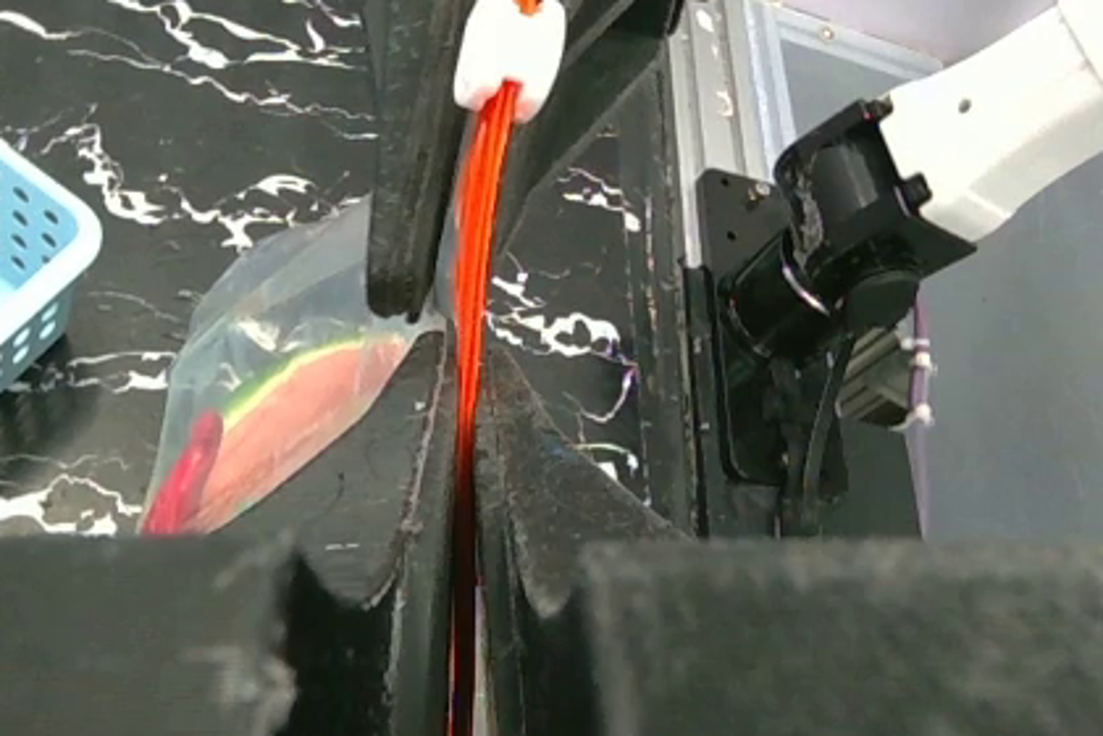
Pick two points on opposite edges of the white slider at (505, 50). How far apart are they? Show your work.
Real size ≈ 1.3 cm
Edge pixels: (464, 41), (561, 64)
Apparent size = √((561 - 464)² + (64 - 41)²) = 100 px
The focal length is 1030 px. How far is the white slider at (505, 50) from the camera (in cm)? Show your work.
Distance = focal length × real size / apparent size = 1030 × 1.3 / 100 = 13.4 cm
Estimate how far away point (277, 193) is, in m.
0.52
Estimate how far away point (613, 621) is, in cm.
3.2
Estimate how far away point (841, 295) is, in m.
0.49
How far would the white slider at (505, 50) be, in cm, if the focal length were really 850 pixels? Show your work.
Distance = focal length × real size / apparent size = 850 × 1.3 / 100 = 11.1 cm
